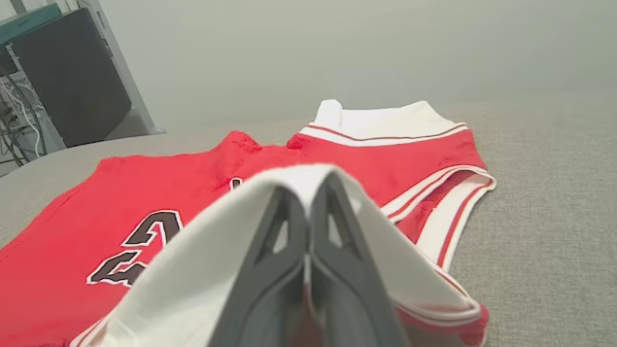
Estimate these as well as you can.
Depth comparison of point x=537, y=17 and point x=347, y=68: the farther is point x=347, y=68.
Depth comparison of point x=344, y=323 and point x=568, y=259: the farther is point x=568, y=259.
Depth comparison of point x=363, y=272 and point x=396, y=15: the farther is point x=396, y=15.
The distance between the lens and point x=518, y=63 is 0.684 m.
Measured point to point, point x=363, y=272 and point x=396, y=15 are 0.678 m apart.
